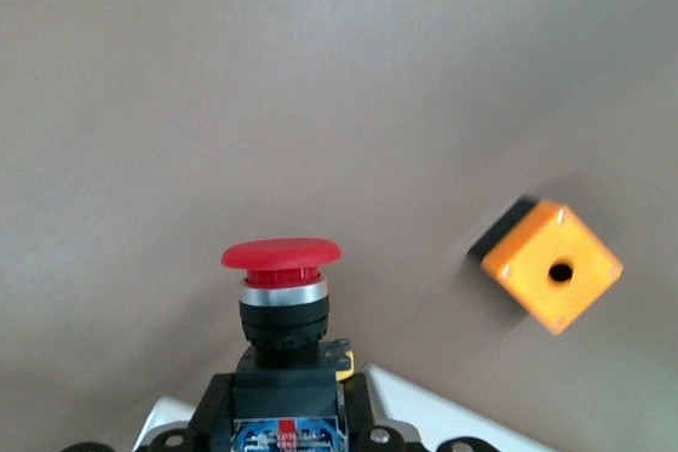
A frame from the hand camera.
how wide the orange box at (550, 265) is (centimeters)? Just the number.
10.0
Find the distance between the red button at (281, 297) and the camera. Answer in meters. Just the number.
0.152
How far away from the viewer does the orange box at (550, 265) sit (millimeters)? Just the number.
363
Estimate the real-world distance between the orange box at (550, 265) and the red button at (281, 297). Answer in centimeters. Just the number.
28.6
